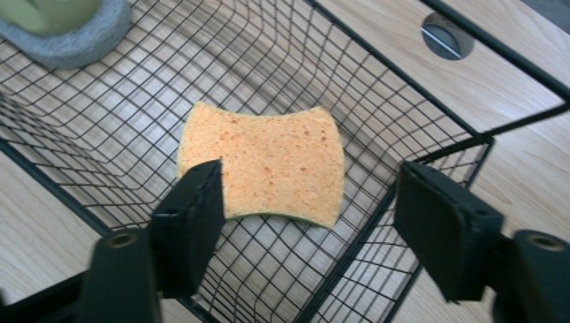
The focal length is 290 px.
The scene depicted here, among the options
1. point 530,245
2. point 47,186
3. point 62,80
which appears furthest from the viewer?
point 62,80

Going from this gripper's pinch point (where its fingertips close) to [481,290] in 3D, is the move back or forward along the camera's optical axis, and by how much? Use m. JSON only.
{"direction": "back", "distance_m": 0.042}

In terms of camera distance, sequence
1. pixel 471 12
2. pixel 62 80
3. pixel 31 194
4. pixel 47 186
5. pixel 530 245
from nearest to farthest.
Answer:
pixel 530 245, pixel 47 186, pixel 31 194, pixel 62 80, pixel 471 12

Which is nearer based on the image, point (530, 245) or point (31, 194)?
point (530, 245)

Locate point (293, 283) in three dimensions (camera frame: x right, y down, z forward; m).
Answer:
(0.006, 0.077, 0.185)

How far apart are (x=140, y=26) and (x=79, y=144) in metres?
0.098

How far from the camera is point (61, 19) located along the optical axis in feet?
0.592

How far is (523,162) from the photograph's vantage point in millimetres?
231

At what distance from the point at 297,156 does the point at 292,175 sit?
12 mm

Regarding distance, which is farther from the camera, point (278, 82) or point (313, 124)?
point (278, 82)

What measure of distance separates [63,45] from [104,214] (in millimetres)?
112

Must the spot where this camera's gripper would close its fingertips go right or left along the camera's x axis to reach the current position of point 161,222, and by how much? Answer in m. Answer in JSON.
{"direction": "left", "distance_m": 0.037}

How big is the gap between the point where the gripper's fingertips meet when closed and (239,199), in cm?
6.8

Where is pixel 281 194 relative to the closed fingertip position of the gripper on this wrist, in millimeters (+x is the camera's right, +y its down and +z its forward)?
(-10, 11, 60)

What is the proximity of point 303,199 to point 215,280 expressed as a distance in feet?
0.245

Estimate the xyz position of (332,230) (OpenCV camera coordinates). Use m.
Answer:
(0.033, 0.046, 0.197)

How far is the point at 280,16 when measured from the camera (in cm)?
23.4

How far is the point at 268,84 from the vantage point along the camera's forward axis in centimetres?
21.8

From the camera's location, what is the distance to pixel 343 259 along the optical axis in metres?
0.192

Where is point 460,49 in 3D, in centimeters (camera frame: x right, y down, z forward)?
(15.4, -9.8, 25.2)

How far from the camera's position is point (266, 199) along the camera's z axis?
0.561 ft

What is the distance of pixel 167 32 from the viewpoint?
21.8cm

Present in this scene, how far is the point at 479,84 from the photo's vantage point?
244 millimetres

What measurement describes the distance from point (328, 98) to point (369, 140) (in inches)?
1.72

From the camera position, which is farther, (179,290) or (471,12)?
(471,12)

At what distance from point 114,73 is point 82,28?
32mm

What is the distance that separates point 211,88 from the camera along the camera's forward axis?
212 millimetres
